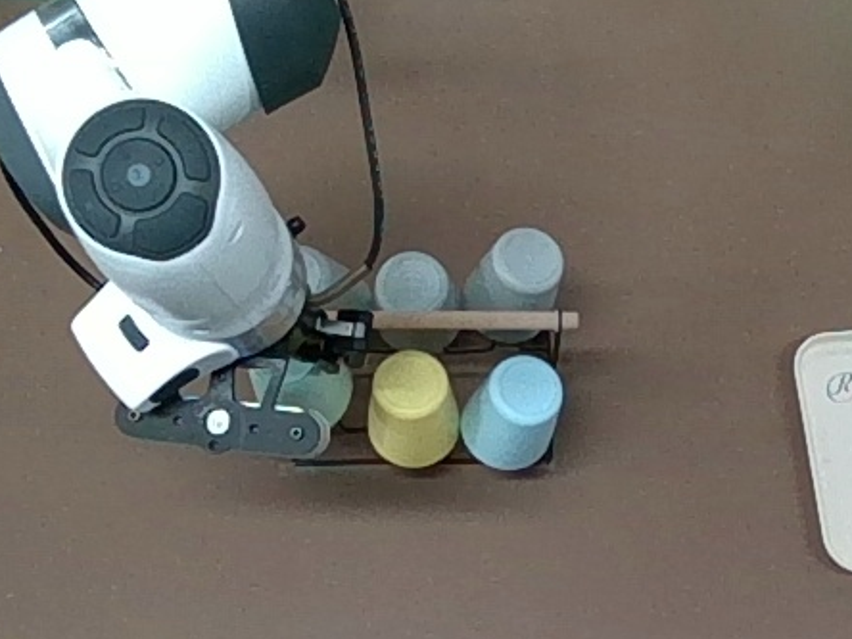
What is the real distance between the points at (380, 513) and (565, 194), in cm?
35.5
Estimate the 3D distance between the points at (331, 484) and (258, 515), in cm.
6.9
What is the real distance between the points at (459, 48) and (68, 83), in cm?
71.8
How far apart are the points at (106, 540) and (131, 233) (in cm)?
59.8
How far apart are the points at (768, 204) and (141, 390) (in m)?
0.712
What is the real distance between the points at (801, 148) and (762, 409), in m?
0.273
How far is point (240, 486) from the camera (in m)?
1.102
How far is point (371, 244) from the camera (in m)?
1.174
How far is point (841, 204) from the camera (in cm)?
119.0
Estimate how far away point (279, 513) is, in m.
1.093
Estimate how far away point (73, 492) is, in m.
1.098
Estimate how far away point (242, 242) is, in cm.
57.2
